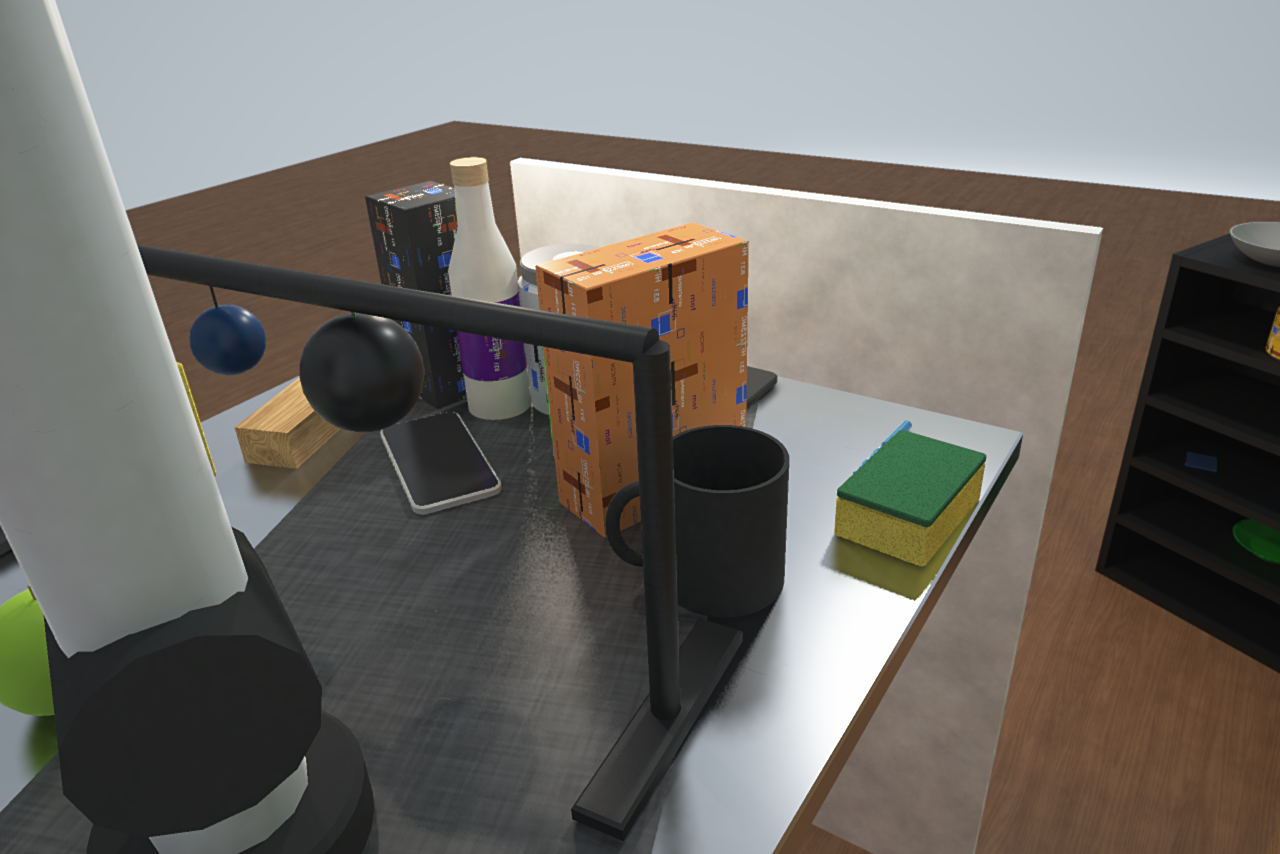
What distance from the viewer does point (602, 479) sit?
0.667 metres

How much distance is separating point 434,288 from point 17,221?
1.821ft

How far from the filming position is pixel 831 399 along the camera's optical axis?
87.4cm

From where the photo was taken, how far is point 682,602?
2.029ft

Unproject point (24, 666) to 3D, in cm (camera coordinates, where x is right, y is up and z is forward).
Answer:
(-34.4, -13.4, 51.8)

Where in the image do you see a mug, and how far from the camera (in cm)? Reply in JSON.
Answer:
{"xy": [722, 523], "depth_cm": 57.3}

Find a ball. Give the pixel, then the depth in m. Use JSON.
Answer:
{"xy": [361, 372], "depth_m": 0.484}

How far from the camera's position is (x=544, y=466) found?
787 mm

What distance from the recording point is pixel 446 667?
1.903ft

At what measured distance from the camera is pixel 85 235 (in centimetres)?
30.5

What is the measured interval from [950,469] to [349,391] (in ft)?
1.421

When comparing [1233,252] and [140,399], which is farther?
[1233,252]

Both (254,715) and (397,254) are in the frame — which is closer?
(254,715)

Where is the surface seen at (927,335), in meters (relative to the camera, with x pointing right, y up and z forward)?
(0.301, 0.096, 0.969)

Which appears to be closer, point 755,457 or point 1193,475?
point 755,457

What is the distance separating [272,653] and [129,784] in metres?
0.072

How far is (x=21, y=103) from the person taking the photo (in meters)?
0.281

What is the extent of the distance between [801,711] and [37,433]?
1.335ft

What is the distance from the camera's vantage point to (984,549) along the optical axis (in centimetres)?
104.2
